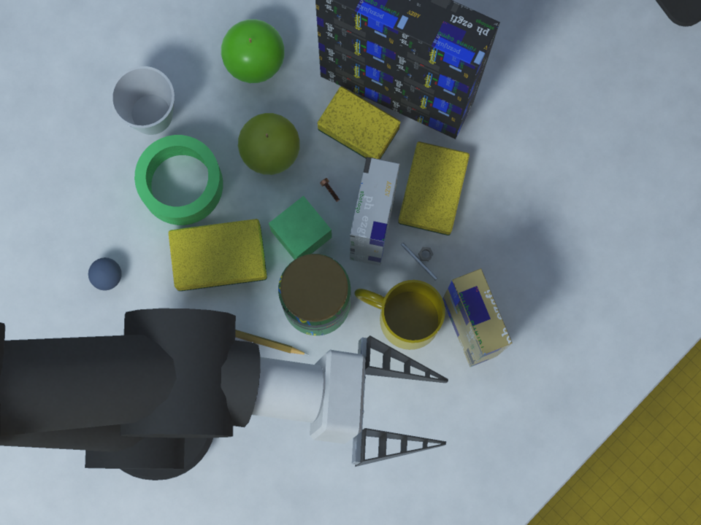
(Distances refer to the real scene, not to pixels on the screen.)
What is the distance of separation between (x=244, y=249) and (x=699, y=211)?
56.7cm

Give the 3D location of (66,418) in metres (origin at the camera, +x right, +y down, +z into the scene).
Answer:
(-0.245, 0.135, 1.163)

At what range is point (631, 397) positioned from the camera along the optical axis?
164.3 centimetres

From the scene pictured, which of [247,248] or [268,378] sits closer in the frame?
[268,378]

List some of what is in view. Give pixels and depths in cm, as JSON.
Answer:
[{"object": "bolt", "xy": [328, 188], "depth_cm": 167.7}, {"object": "box", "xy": [407, 55], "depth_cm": 147.0}]

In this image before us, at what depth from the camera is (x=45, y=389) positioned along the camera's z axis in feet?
3.723

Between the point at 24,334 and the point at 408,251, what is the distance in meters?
0.483

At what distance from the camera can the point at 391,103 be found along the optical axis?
1.674 m

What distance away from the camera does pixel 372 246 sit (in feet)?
5.064

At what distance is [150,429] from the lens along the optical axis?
122.7 centimetres

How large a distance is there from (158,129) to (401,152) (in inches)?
11.91

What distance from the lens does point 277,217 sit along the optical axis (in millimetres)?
1623

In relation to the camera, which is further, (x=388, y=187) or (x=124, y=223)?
(x=124, y=223)

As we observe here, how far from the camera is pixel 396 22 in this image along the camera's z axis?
1.408m

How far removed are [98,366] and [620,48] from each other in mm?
859

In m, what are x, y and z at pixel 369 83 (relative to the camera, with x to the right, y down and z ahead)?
(0.023, -0.217, 1.635)

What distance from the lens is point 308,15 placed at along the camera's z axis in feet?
5.646

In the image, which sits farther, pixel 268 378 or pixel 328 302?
pixel 328 302
